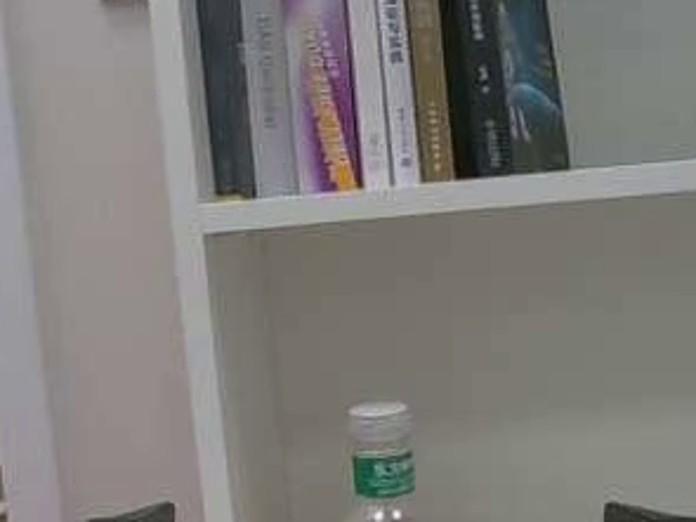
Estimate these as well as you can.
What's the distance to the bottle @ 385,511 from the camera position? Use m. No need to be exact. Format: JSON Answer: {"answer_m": 0.60}
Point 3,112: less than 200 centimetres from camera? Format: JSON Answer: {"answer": true}
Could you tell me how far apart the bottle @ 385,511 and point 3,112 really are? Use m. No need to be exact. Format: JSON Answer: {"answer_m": 0.50}
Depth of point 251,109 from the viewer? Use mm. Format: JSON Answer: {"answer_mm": 646}
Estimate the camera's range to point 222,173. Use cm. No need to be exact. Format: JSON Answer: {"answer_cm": 63}
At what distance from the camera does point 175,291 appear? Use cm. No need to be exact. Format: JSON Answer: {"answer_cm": 82}
